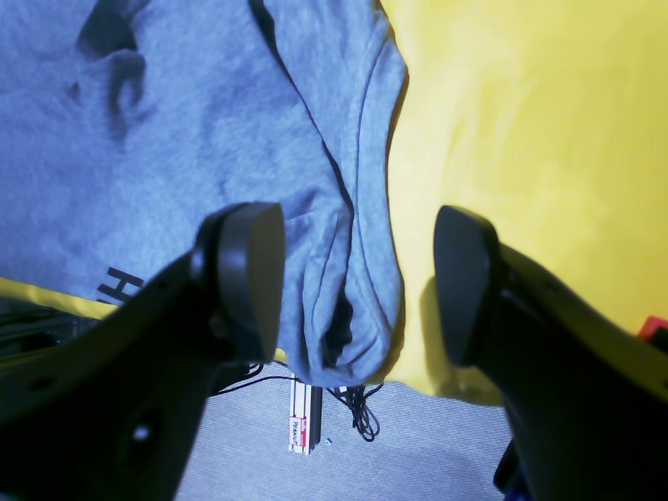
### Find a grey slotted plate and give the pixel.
Not visible.

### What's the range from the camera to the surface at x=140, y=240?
About 28.9 centimetres.

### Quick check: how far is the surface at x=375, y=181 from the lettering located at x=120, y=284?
About 20.6 centimetres.

